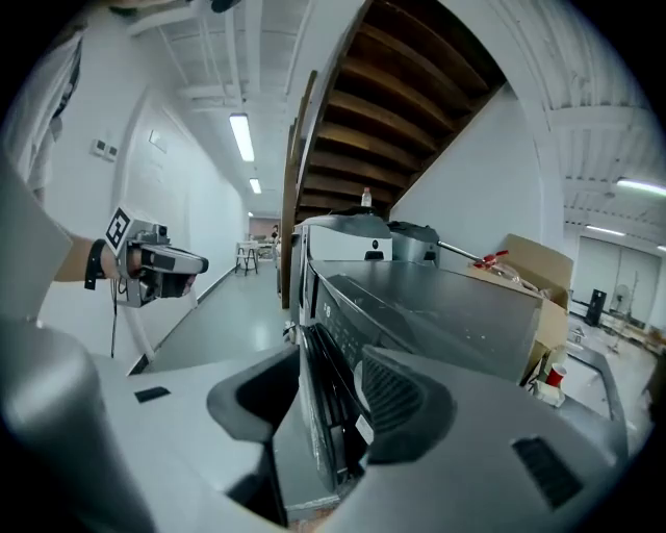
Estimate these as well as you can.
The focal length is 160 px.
the spot at pixel (456, 167) camera distance - 110.2 cm
more distant: the spot at pixel (349, 288) or the spot at pixel (228, 177) - The spot at pixel (228, 177)
viewer distance to the spot at pixel (227, 263) - 300.9 cm
